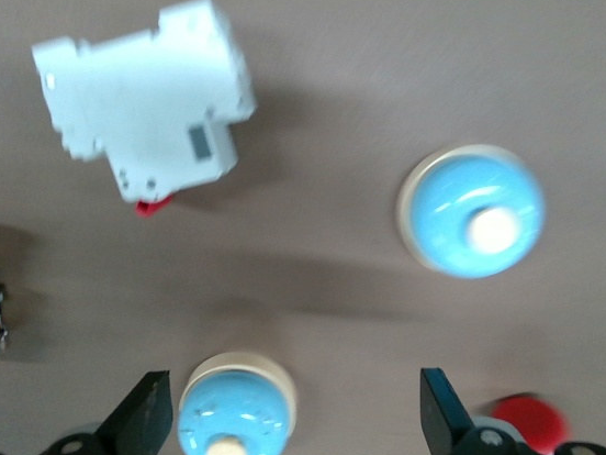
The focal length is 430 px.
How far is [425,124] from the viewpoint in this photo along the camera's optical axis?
203 mm

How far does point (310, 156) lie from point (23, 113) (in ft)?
0.458

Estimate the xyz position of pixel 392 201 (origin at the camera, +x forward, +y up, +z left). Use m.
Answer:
(0.213, 0.013, -0.045)

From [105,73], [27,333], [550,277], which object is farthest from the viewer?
[27,333]

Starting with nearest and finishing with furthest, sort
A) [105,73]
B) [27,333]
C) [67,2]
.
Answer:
[105,73] → [67,2] → [27,333]

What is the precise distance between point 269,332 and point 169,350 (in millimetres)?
57

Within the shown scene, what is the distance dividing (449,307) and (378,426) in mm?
85

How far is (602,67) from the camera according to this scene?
191 mm

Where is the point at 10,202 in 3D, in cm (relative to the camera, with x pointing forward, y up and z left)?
(22.1, 1.3, 14.8)

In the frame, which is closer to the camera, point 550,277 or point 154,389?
point 154,389

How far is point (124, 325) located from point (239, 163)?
11.2 cm

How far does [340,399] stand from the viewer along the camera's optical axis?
0.804 feet

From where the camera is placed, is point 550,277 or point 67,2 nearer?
point 67,2

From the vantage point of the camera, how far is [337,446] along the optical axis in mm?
254

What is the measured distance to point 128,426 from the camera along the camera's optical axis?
12.0 cm

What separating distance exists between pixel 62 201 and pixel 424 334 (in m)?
0.203

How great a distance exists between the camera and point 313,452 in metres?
0.256

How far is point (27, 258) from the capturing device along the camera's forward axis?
0.751ft

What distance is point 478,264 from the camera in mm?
186

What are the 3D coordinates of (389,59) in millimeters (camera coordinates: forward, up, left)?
(195, 78, -40)

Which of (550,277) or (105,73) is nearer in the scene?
(105,73)

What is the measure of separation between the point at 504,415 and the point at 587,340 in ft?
0.206

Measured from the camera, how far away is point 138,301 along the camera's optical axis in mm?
234
